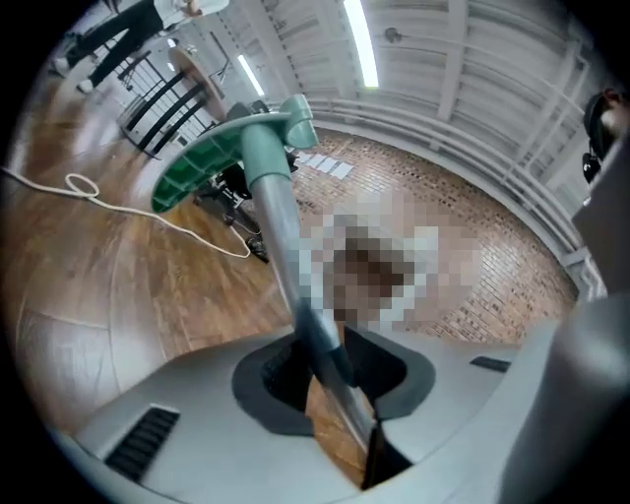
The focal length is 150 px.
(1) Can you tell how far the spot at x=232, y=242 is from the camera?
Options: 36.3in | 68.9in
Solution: 36.3in
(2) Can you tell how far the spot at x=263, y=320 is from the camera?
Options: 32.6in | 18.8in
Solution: 18.8in
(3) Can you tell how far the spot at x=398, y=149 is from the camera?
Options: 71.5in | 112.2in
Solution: 71.5in
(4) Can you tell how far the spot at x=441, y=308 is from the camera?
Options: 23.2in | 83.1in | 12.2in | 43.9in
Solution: 43.9in
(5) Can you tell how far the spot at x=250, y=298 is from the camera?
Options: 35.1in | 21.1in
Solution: 21.1in
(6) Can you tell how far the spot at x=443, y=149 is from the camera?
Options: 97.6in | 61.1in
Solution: 61.1in
